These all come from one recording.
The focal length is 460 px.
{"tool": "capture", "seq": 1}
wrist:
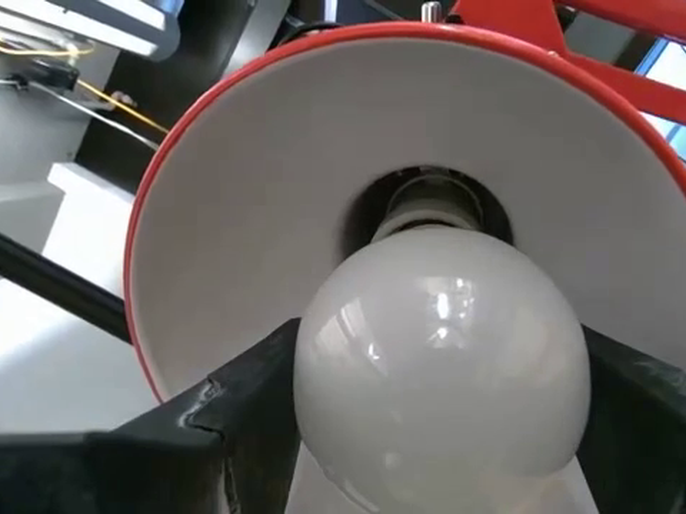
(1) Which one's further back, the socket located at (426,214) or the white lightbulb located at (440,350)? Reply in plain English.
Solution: Measured from the camera, the farther of the socket located at (426,214) and the white lightbulb located at (440,350) is the socket.
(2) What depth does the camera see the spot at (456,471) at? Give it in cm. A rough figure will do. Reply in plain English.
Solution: The estimated depth of the spot at (456,471) from the camera is 7 cm.
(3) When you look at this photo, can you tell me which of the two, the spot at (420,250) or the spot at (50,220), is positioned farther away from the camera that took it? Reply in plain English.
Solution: Of the pair the spot at (420,250) and the spot at (50,220), the one farther out is the spot at (50,220).
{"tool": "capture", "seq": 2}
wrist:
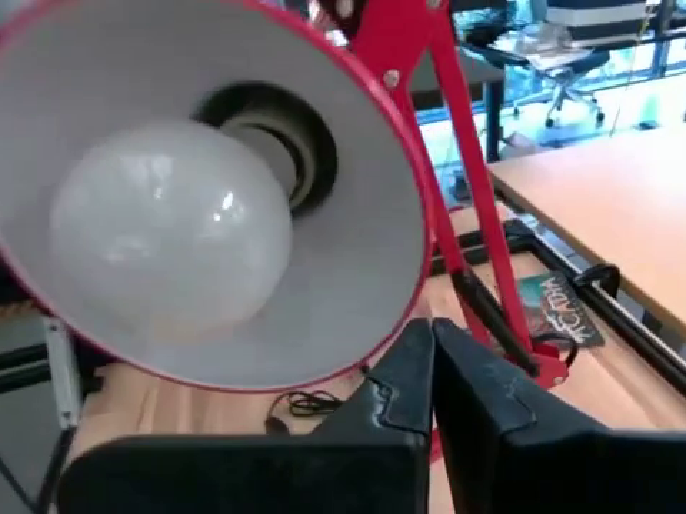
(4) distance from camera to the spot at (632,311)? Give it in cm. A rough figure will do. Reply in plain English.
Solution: The range from the camera to the spot at (632,311) is 64 cm.
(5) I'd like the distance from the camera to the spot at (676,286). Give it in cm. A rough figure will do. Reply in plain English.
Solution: The distance between the camera and the spot at (676,286) comes out to 64 cm.
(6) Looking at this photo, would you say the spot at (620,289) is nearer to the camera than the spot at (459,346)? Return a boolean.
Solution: False
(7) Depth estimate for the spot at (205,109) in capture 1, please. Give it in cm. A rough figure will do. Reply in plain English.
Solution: The distance between the lens and the spot at (205,109) in capture 1 is 10 cm.
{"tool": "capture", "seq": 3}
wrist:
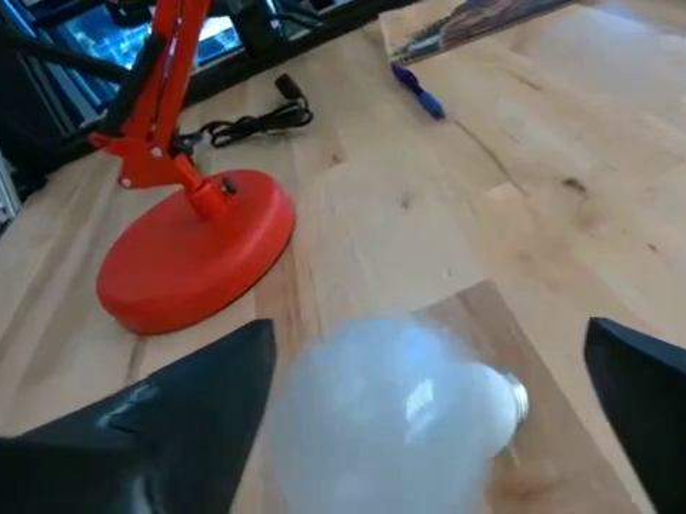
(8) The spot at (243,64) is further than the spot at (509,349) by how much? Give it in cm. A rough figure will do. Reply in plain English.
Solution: From the camera, the spot at (243,64) is more distant than the spot at (509,349) by 45 cm.
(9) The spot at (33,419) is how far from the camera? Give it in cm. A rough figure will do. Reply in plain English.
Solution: Seen from the camera, the spot at (33,419) lies at a depth of 30 cm.
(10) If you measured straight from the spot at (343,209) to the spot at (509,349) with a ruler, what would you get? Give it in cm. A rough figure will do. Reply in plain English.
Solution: The segment joining the spot at (343,209) and the spot at (509,349) has a length of 17 cm.
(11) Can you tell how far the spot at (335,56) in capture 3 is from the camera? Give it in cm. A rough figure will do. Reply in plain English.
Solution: As far as I can tell, the spot at (335,56) in capture 3 is 58 cm from the camera.
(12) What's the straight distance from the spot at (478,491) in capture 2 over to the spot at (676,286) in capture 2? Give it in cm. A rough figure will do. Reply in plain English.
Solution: The segment joining the spot at (478,491) in capture 2 and the spot at (676,286) in capture 2 has a length of 75 cm.
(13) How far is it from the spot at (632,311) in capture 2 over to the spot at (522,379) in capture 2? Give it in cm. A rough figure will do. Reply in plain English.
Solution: The actual distance between the spot at (632,311) in capture 2 and the spot at (522,379) in capture 2 is close to 70 cm.
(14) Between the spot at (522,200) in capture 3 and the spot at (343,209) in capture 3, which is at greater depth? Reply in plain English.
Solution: Given the spot at (522,200) in capture 3 and the spot at (343,209) in capture 3, the farther one from the lens is the spot at (343,209) in capture 3.
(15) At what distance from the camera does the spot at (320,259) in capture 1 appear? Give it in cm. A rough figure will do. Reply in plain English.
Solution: In camera coordinates, the spot at (320,259) in capture 1 has a depth of 13 cm.
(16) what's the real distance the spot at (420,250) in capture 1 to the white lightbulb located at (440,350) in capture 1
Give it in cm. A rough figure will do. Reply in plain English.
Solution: The straight-line distance between the spot at (420,250) in capture 1 and the white lightbulb located at (440,350) in capture 1 is 2 cm.
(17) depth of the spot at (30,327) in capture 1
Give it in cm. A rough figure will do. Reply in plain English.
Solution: The camera sees the spot at (30,327) in capture 1 at a depth of 305 cm.
